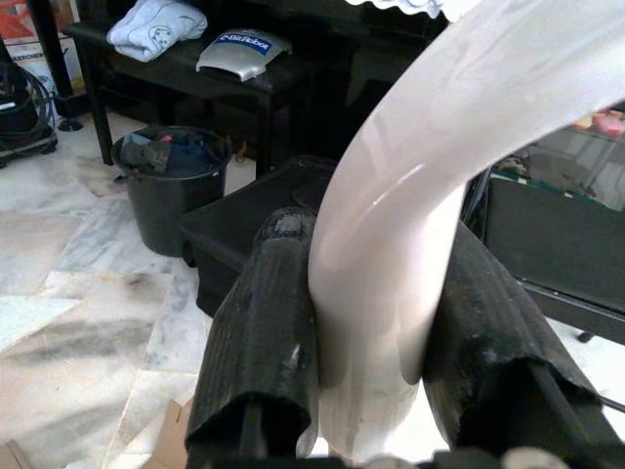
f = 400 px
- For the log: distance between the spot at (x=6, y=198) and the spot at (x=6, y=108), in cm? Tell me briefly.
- Estimated: 27.6 cm.
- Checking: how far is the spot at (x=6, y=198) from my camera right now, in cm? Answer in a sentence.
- That's 113.4 cm.
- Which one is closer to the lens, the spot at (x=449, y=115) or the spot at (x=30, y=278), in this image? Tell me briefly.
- Going with the spot at (x=449, y=115).
